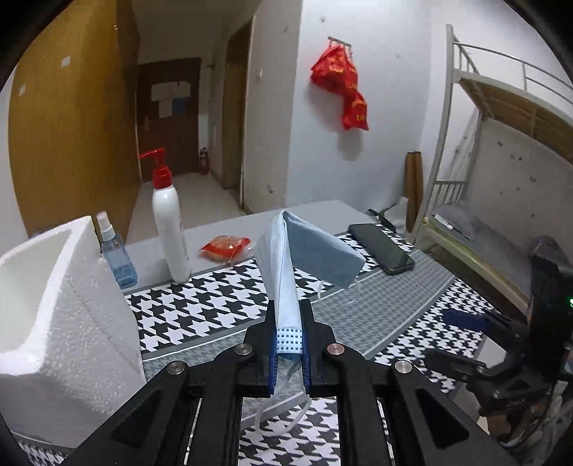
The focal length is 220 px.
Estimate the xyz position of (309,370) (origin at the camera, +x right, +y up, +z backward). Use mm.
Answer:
(8, -46, -74)

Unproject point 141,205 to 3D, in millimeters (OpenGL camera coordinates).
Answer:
(-1813, 542, -2265)

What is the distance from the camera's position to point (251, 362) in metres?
0.078

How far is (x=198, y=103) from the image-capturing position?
2.753 m

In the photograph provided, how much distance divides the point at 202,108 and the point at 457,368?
3.914m

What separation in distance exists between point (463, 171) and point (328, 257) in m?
2.284

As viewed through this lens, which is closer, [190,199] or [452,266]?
[452,266]

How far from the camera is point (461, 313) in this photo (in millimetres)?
182

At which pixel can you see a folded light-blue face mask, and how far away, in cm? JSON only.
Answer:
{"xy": [286, 272], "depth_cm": 11.6}

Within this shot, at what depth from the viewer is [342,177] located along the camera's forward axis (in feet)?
5.172

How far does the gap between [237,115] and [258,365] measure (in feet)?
9.152

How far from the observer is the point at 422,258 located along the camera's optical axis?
42.0 cm

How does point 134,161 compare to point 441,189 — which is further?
point 134,161

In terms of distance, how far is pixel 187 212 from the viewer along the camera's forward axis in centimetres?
216.1

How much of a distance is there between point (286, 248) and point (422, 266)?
38.7cm

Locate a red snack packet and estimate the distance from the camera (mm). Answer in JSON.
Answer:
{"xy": [224, 245], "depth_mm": 366}

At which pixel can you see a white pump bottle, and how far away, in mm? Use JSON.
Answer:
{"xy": [168, 222], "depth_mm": 258}

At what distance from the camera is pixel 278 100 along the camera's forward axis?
121.1 cm

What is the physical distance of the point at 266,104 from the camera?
1353 mm

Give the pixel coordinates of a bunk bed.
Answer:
(496, 256)

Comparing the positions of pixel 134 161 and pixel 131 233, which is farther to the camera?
pixel 134 161

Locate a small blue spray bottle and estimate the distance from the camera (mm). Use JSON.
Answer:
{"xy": [116, 258], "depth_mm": 263}
